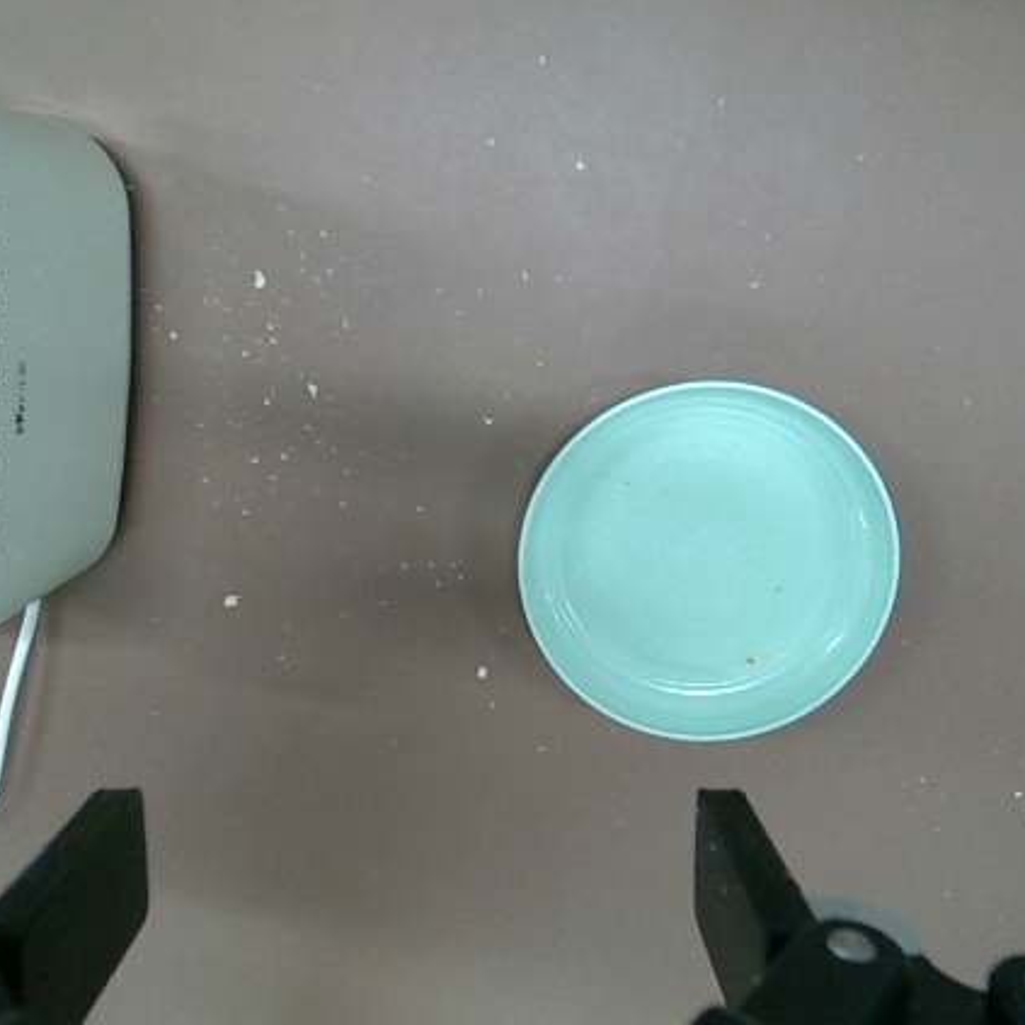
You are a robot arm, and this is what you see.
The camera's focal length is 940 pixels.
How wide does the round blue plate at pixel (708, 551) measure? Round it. 20 centimeters
